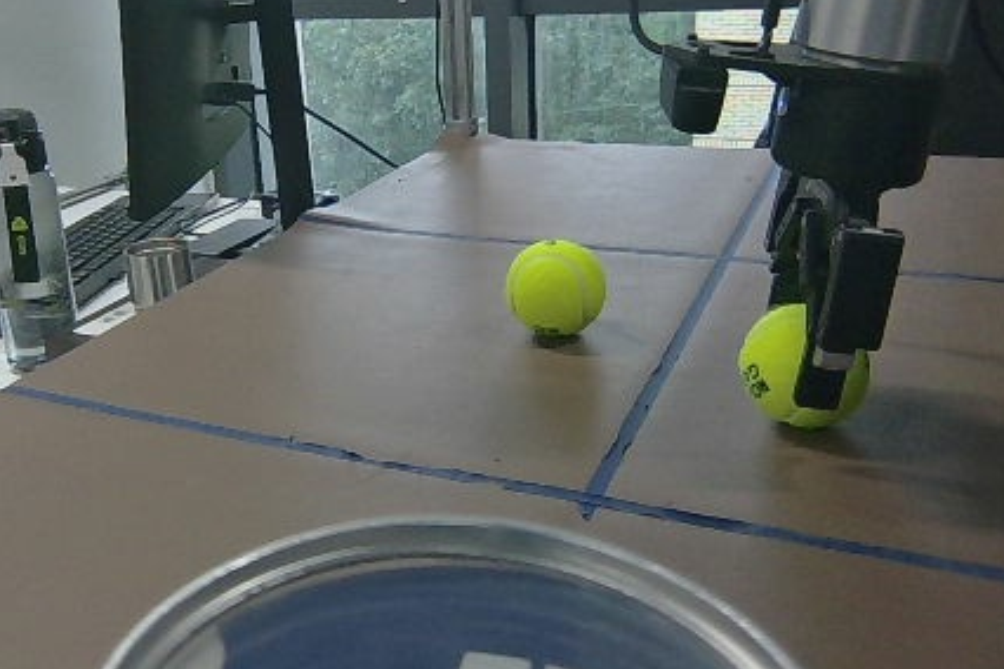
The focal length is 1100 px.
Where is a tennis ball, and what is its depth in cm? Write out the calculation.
Location: (555, 279)
Edges: (507, 288), (606, 288)
Span in pixels = 606 - 507 = 99 px
Real span ≈ 6.6 cm
Distance = focal length * real span / span in pixels = 1100 * 6.6 / 99 = 73.3 cm
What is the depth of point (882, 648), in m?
0.43
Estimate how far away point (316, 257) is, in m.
0.97
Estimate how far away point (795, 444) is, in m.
0.59
